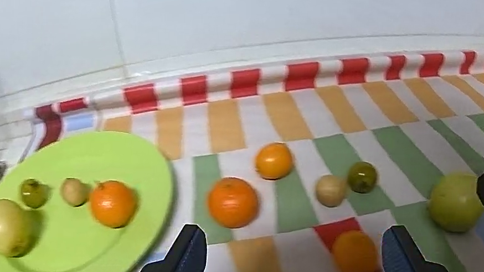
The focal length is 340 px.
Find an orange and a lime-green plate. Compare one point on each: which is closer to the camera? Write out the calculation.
Orange: pixel (231, 201), depth ≈ 25.5 cm
Lime-green plate: pixel (77, 256), depth ≈ 22.8 cm
Compare the depths: 22.8 < 25.5
Closer: lime-green plate
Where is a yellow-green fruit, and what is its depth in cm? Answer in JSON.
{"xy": [7, 223], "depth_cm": 20.2}
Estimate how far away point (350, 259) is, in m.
0.219
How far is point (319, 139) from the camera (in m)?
0.367
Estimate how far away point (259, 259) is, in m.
0.244
